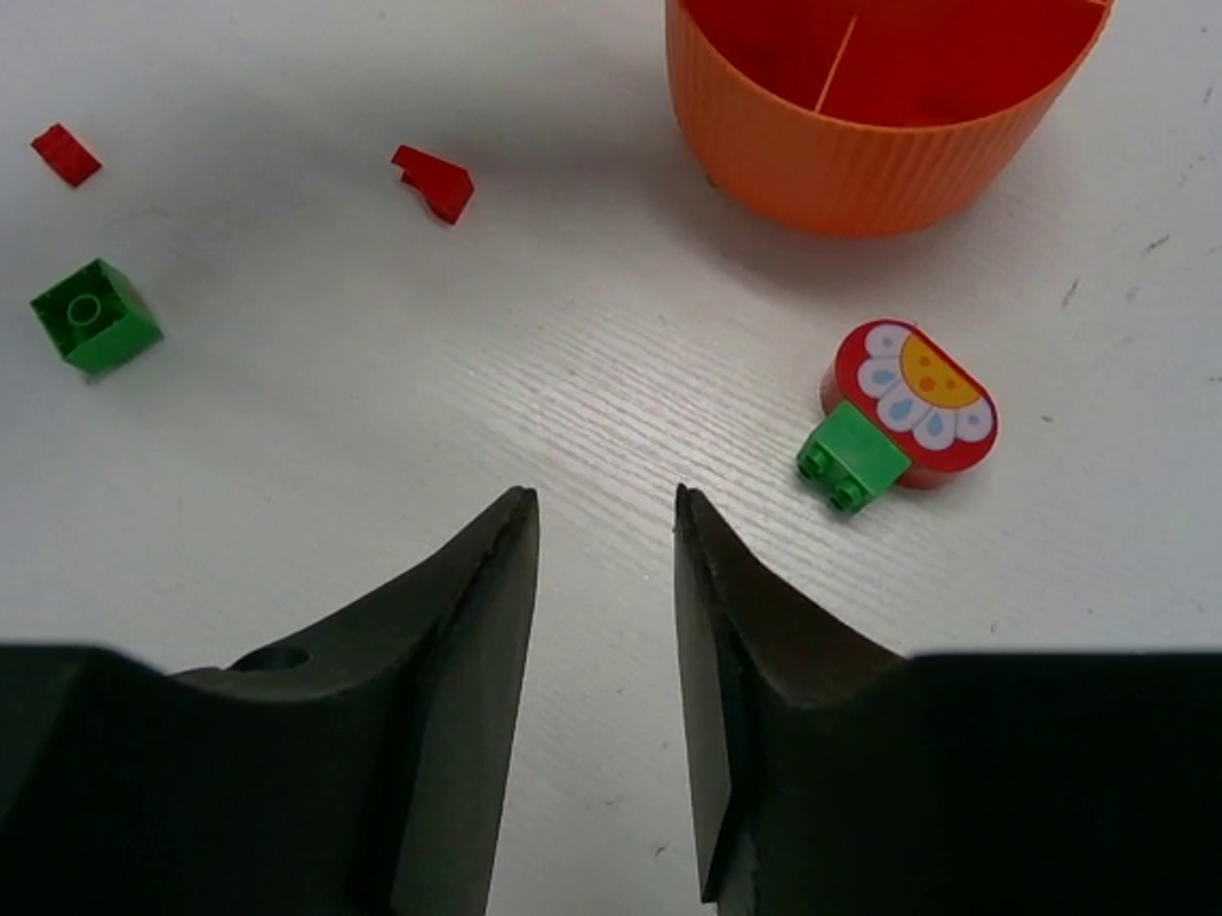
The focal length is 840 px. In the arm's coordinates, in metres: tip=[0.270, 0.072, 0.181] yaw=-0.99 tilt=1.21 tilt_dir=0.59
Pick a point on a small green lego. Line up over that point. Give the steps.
Small green lego: pixel (852, 459)
Going straight down, the gripper lands at: (634, 606)
Gap right in the picture ≈ 0.076 m
Gap up in the picture ≈ 0.048 m
Picture right, in the arm's axes = (cos(yaw), sin(yaw)) = (cos(-0.99), sin(-0.99)) = (0.549, -0.836)
Picture up, in the arm's axes = (-sin(yaw), cos(yaw)) = (0.836, 0.549)
Move = gap right × picture right + gap up × picture up = 0.076 × (0.549, -0.836) + 0.048 × (0.836, 0.549) = (0.082, -0.037) m
Goal = tip + move = (0.270, 0.072) + (0.082, -0.037) = (0.352, 0.035) m
Length of the move = √(0.082² + (-0.037)²) = 0.090 m
Lined up before the move (within 0.02 m)? 0.090 ≥ 0.02, so no
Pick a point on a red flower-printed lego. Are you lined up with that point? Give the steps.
Red flower-printed lego: pixel (914, 399)
Going straight down, the gripper lands at: (634, 606)
Gap right in the picture ≈ 0.099 m
Gap up in the picture ≈ 0.069 m
Picture right, in the arm's axes = (cos(yaw), sin(yaw)) = (cos(-0.99), sin(-0.99)) = (0.549, -0.836)
Picture up, in the arm's axes = (-sin(yaw), cos(yaw)) = (0.836, 0.549)
Move = gap right × picture right + gap up × picture up = 0.099 × (0.549, -0.836) + 0.069 × (0.836, 0.549) = (0.112, -0.045) m
Goal = tip + move = (0.270, 0.072) + (0.112, -0.045) = (0.382, 0.027) m
Length of the move = √(0.112² + (-0.045)²) = 0.121 m
Lined up (within 0.02 m)? 0.121 ≥ 0.02, so no
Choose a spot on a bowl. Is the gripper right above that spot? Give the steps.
Bowl: pixel (897, 103)
Going straight down, the gripper lands at: (634, 606)
Gap right in the picture ≈ 0.099 m
Gap up in the picture ≈ 0.183 m
Picture right, in the arm's axes = (cos(yaw), sin(yaw)) = (cos(-0.99), sin(-0.99)) = (0.549, -0.836)
Picture up, in the arm's axes = (-sin(yaw), cos(yaw)) = (0.836, 0.549)
Move = gap right × picture right + gap up × picture up = 0.099 × (0.549, -0.836) + 0.183 × (0.836, 0.549) = (0.207, 0.018) m
Goal = tip + move = (0.270, 0.072) + (0.207, 0.018) = (0.477, 0.090) m
Length of the move = √(0.207² + 0.018²) = 0.208 m
Lined up (within 0.02 m)? 0.208 ≥ 0.02, so no
